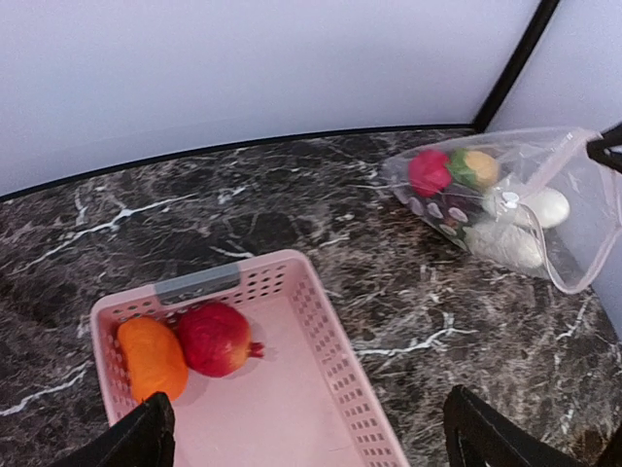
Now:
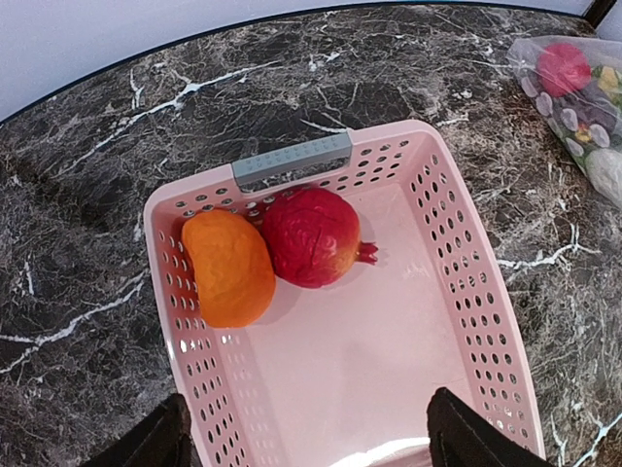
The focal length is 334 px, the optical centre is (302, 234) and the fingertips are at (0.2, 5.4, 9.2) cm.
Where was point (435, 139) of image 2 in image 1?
[305, 263]
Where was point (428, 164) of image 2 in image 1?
[300, 282]
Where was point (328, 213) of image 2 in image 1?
[224, 321]
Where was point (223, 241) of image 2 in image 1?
[148, 340]
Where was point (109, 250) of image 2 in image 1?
[56, 343]
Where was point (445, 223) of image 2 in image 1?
[317, 325]
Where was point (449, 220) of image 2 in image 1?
[320, 323]
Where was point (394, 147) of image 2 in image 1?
[273, 270]
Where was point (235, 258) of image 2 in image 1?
[156, 353]
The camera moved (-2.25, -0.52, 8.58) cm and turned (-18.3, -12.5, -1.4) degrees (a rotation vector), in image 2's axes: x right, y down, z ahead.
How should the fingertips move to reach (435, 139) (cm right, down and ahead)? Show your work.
Match in image 1: (305, 263)
Lens distortion: too large to triangulate
Estimated depth ≈ 21.2 cm
Right of the camera ≈ 9.2 cm
Down from the camera ≈ -6.6 cm
From the fingertips = (right, down, depth) - fingertips = (9.2, -6.6, 21.2) - (0.2, 5.4, 9.2) = (9.0, -12.0, 12.0) cm
Between the fingers? no
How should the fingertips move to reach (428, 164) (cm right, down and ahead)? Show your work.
Match in image 1: (300, 282)
Lens distortion: too large to triangulate
Estimated depth ≈ 23.3 cm
Right of the camera ≈ 9.3 cm
Down from the camera ≈ -5.2 cm
From the fingertips = (right, down, depth) - fingertips = (9.3, -5.2, 23.3) - (0.2, 5.4, 9.2) = (9.1, -10.6, 14.1) cm
Between the fingers? no
